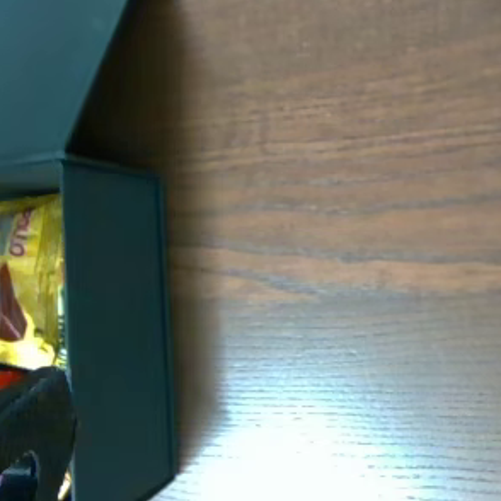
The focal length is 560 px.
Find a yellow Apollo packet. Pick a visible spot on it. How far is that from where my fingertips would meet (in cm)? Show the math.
Where the fingertips would meet: pixel (331, 408), depth ≈ 9.5 cm
Yellow Apollo packet: pixel (17, 343), depth ≈ 31.2 cm
Ahead = object depth - fingertip depth = 31.2 - 9.5 = 21.7 cm
Right of the fingertips ≈ -17.9 cm
Down from the fingertips ≈ 4.4 cm
Total distance = √(ahead² + right² + down²) = √(21.7² + (-17.9)² + 4.4²) = 28.5 cm
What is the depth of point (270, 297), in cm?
31.4
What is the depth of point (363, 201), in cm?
30.3
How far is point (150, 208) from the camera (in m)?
0.323
